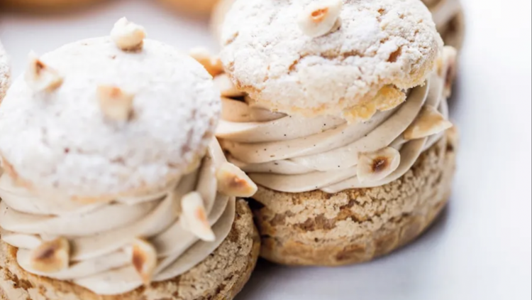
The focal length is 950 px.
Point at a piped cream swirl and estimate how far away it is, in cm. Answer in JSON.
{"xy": [331, 139], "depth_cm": 24.8}
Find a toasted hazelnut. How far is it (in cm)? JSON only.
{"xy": [427, 124], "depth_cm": 25.6}
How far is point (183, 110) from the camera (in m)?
0.224
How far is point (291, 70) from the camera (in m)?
0.238
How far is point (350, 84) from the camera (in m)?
0.234
